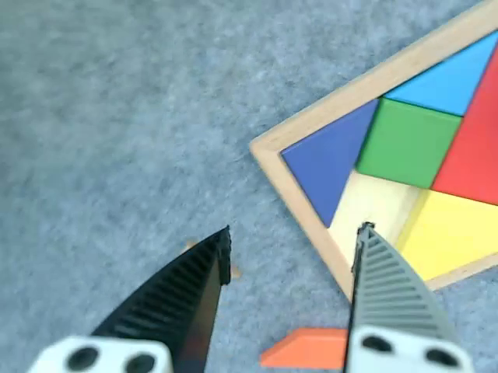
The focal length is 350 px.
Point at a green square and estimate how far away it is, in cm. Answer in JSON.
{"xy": [410, 136], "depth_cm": 15.5}
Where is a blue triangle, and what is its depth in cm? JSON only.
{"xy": [320, 161], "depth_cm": 16.1}
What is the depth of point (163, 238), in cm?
19.2
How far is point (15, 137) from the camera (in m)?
0.171
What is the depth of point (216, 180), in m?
0.177
